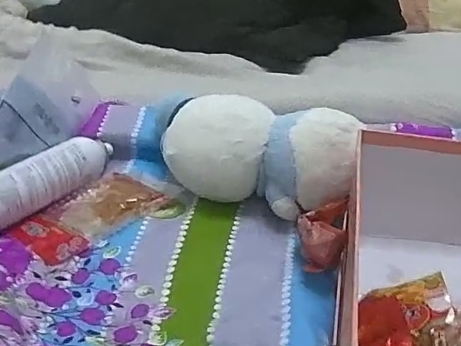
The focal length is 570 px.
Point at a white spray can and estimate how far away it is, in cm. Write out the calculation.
Location: (31, 189)
Edge pixels: (14, 163), (37, 212)
Size in the image = sqrt((37 - 14)^2 + (212 - 163)^2) = 54 px
Physical size: about 5.9 cm
Distance = focal length * physical size / size in the image = 570 * 5.9 / 54 = 62.3 cm
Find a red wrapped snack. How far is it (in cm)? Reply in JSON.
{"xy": [323, 235], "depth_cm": 49.3}
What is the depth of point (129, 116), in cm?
72.0
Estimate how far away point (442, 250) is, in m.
0.555
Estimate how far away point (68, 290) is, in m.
0.506
